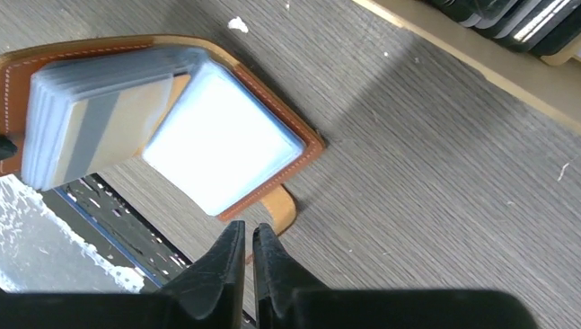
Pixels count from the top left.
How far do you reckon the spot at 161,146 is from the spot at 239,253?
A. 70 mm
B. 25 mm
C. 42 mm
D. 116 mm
D.
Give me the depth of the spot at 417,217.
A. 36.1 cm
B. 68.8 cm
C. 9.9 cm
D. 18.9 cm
D.
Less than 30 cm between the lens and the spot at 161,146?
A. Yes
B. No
A.
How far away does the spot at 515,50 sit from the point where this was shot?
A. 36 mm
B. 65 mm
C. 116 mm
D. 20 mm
C.
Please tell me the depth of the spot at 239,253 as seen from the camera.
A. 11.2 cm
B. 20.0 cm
A.
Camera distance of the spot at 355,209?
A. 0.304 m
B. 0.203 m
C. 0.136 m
B.
